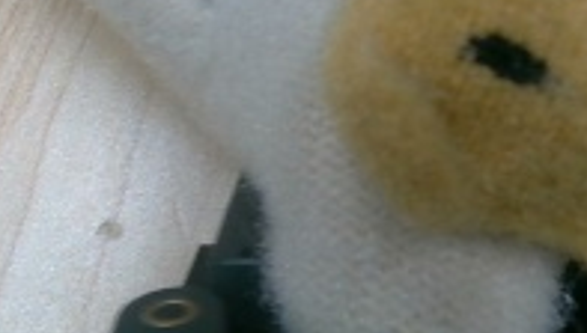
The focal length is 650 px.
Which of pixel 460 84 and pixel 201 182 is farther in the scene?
pixel 201 182

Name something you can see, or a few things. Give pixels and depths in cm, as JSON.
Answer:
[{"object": "plush toy", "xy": [493, 120], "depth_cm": 6.0}]

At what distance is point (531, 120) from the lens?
0.194ft

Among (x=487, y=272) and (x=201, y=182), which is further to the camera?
(x=201, y=182)

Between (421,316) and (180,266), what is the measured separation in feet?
0.18

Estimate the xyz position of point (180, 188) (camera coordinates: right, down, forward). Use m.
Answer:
(-0.020, 0.004, 0.116)

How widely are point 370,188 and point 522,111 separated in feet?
0.06

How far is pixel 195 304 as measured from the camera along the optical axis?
0.07 metres

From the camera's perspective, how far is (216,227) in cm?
11.3

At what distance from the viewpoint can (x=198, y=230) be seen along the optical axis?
0.372ft

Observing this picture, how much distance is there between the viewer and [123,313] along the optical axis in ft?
0.24

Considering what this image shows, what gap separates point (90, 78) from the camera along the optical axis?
12.4cm

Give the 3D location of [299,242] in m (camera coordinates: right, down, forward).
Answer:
(0.001, 0.009, 0.074)

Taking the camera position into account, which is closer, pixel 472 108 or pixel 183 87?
pixel 472 108

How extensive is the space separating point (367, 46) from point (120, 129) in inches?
2.66

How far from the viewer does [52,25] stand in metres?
0.13

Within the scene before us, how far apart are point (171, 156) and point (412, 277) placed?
0.06m

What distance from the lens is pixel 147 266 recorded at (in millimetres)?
112
